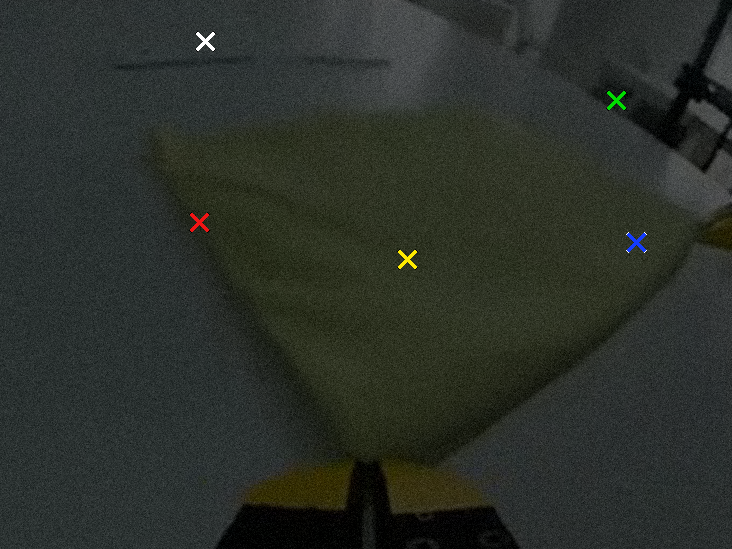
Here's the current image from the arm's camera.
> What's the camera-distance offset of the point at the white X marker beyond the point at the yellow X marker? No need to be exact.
Roughly 0.20 metres.
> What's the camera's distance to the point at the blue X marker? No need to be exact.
Roughly 0.28 metres.
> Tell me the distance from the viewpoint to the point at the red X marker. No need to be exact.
Roughly 0.19 metres.
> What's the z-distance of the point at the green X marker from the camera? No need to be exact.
Roughly 1.97 metres.
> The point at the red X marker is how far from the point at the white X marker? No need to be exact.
Roughly 0.31 metres.
